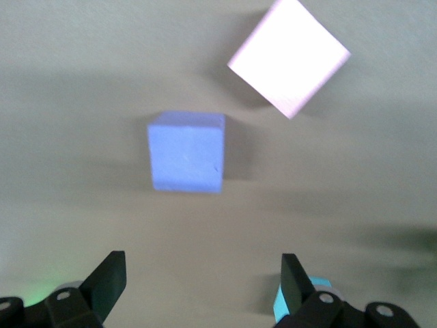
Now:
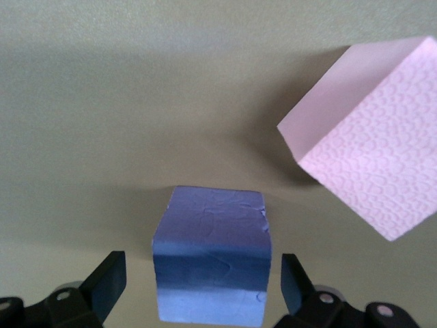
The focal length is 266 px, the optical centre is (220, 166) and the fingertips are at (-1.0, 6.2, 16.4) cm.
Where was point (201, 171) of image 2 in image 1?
[181, 100]
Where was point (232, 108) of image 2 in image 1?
[199, 52]
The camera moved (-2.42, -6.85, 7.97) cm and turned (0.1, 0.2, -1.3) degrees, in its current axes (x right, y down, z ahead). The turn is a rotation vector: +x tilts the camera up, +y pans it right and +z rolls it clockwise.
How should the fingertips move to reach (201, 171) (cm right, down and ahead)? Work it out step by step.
Same point in image 1: (181, 100)
Lens distortion: small
Without the rotation = (181, 100) rotated by (-0.1, -0.2, 1.3) degrees = (182, 100)
Shift in y = 100 - 171 = -71 px
Pixels from centre = 100 - 166 = -66 px
Depth = (focal length * move down - pixels from centre * move ahead) / shift = (266 * (-6.85) - (-66) * 7.97) / (-71) = (-1822.1 - (-526.02)) / (-71) = -1296.08 / (-71) = 18.3 cm
Right of the camera = (x - centre x) * depth / focal length = (201 - 220) * 18.3 / 266 = -1.3 cm
Down from the camera = (y - centre y) * depth / focal length = (171 - 166) * 18.3 / 266 = 0.3 cm
Offset = (right, down, depth) - fingertips = (-1.3, 0.3, 18.3) - (-1.0, 6.2, 16.4) = (-0.3, -5.9, 1.9) cm
Would closing now pinch that exact spot? no
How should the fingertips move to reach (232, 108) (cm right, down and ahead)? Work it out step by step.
Same point in image 1: (199, 52)
Lens distortion: small
Without the rotation = (199, 52) rotated by (-0.1, -0.2, 1.3) degrees = (201, 52)
Shift in y = 52 - 108 = -56 px
Pixels from centre = 52 - 166 = -114 px
Depth = (focal length * move down - pixels from centre * move ahead) / shift = (266 * (-6.85) - (-114) * 7.97) / (-56) = (-1822.1 - (-908.58)) / (-56) = -913.52 / (-56) = 16.3 cm
Right of the camera = (x - centre x) * depth / focal length = (232 - 220) * 16.3 / 266 = 0.7 cm
Down from the camera = (y - centre y) * depth / focal length = (108 - 166) * 16.3 / 266 = -3.6 cm
Offset = (right, down, depth) - fingertips = (0.7, -3.6, 16.3) - (-1.0, 6.2, 16.4) = (1.7, -9.8, -0.1) cm
Would closing now pinch that exact spot? no
